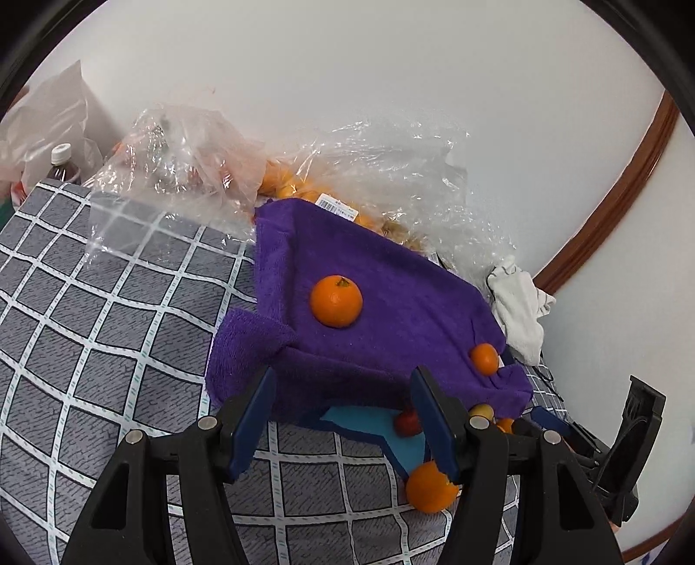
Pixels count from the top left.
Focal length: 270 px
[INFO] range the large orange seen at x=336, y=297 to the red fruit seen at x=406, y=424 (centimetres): 11.2
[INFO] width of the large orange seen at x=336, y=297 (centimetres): 4.2
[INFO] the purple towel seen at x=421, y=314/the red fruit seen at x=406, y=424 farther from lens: purple towel
